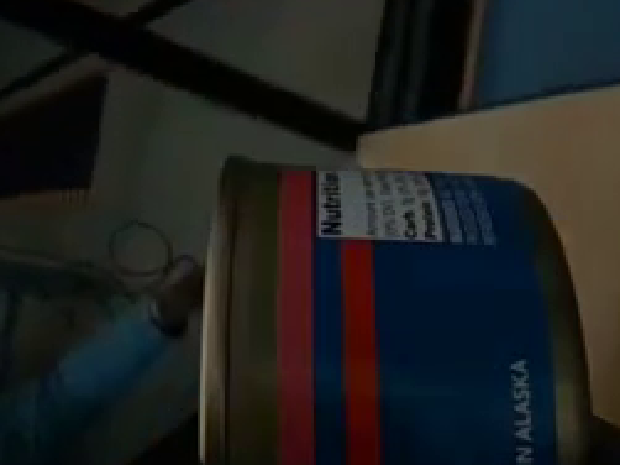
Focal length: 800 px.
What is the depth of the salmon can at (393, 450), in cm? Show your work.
Real size ≈ 4.3 cm
Opposite edges: (198, 450), (586, 450)
Apparent size = 586 - 198 = 388 px
Distance from the camera = focal length · real size / apparent size = 800 · 4.3 / 388 = 8.9 cm
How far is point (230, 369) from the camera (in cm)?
9.0
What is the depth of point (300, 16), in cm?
195.1
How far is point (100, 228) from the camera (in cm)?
246.9
